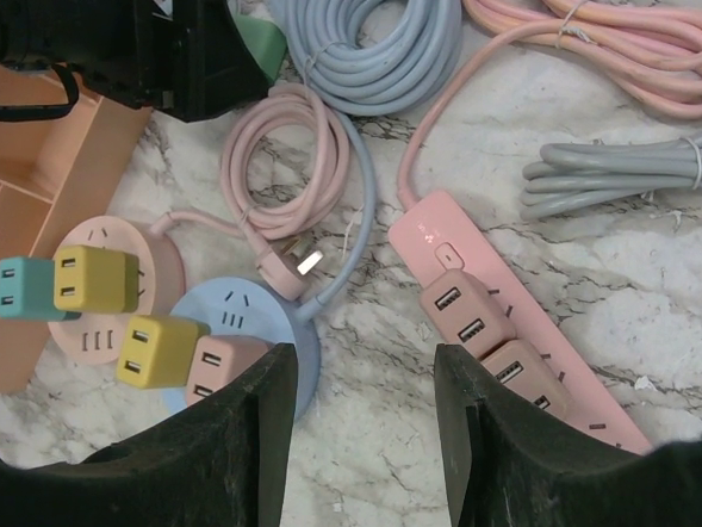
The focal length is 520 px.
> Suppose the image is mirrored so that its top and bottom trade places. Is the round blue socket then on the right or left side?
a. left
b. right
a
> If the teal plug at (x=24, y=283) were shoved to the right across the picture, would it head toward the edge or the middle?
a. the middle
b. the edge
a
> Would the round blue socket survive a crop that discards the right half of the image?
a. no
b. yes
b
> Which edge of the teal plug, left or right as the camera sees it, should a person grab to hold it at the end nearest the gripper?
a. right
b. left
a
